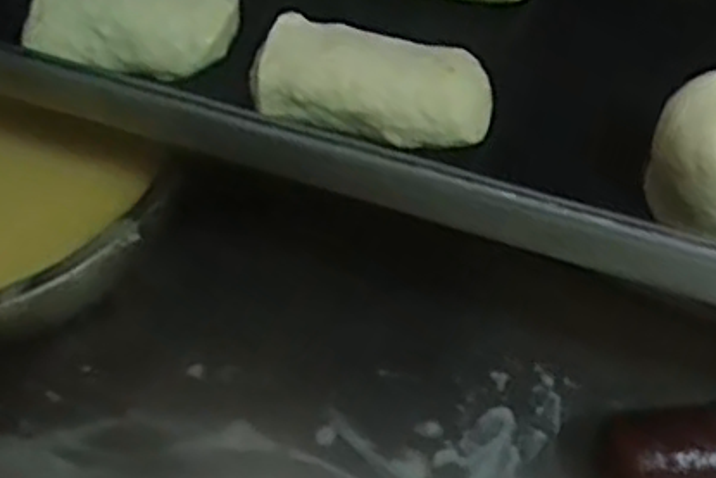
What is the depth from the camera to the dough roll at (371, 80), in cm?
39.0
